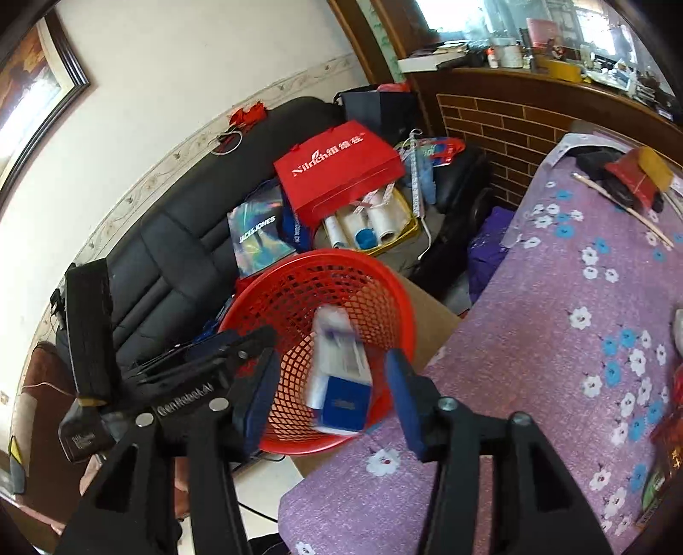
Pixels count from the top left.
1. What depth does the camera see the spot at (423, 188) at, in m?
about 0.724 m
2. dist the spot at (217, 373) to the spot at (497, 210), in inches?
about 41.6 in
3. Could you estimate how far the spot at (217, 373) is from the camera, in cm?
about 12.2 cm
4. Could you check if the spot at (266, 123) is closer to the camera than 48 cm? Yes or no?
no
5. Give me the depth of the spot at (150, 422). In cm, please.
about 6.0 cm
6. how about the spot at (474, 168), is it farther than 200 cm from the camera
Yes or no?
no
